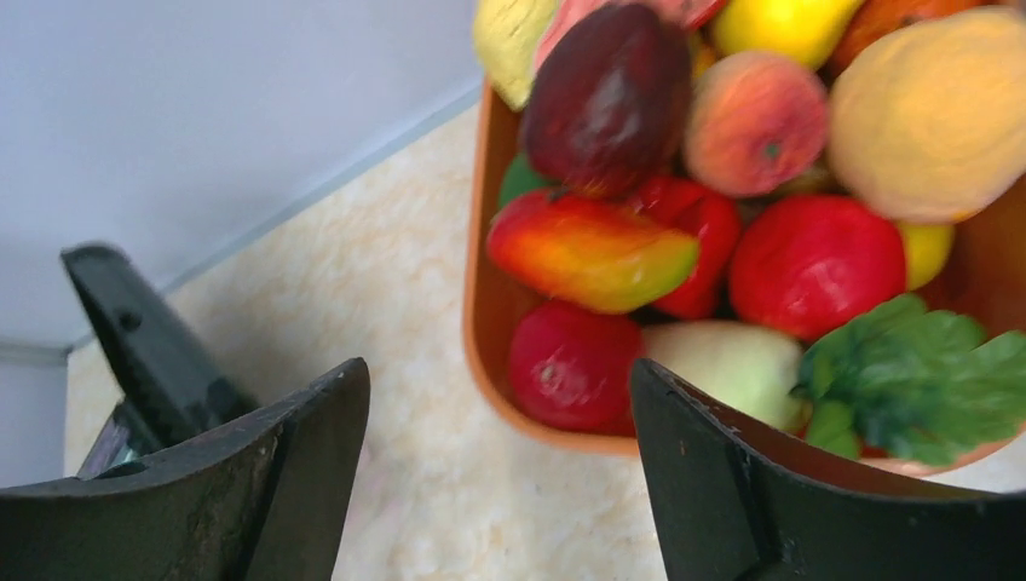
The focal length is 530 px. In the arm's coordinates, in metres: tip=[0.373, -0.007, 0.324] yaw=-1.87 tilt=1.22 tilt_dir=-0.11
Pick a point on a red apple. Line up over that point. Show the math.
Red apple: at (571, 367)
Spot straight below the gripper: (681, 427)
Error right in the image ~ -0.020 m
Error up in the image ~ 0.019 m
Image right, in the arm's axes = (cos(yaw), sin(yaw)) = (cos(-1.87), sin(-1.87)) = (-0.295, -0.956)
Image up, in the arm's axes = (-sin(yaw), cos(yaw)) = (0.956, -0.295)
Move = error right * image right + error up * image up = -0.020 * (-0.295, -0.956) + 0.019 * (0.956, -0.295) = (0.024, 0.014) m
Goal = tip + move = (0.373, -0.007) + (0.024, 0.014) = (0.397, 0.007) m
Distance to move = sqrt(0.024**2 + 0.014**2) = 0.028 m
Lined up already (within 0.02 m)? 0.028 >= 0.02, so no
